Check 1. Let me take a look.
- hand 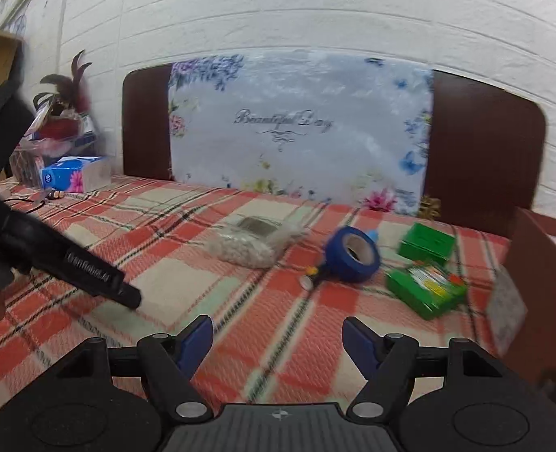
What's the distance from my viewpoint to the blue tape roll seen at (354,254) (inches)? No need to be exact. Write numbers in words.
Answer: eleven inches
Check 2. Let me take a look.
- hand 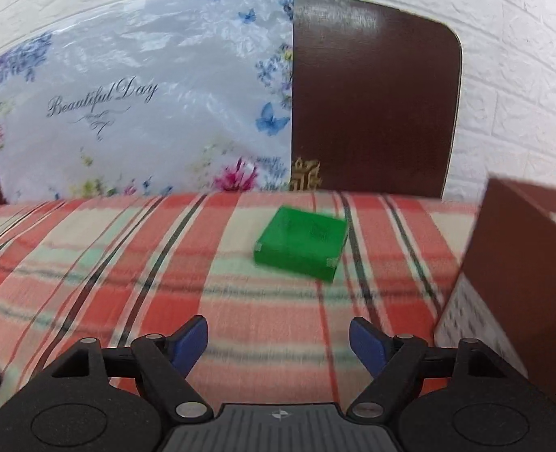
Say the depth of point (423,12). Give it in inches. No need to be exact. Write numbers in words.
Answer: ten inches
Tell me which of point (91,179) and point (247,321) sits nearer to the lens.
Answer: point (247,321)
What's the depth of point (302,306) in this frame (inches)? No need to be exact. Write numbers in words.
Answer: seven inches
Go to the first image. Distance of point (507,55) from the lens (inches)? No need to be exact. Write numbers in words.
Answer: twelve inches
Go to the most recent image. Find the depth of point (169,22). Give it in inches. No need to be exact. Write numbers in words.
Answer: ten inches
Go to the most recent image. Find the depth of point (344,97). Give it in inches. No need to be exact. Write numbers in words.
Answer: twelve inches
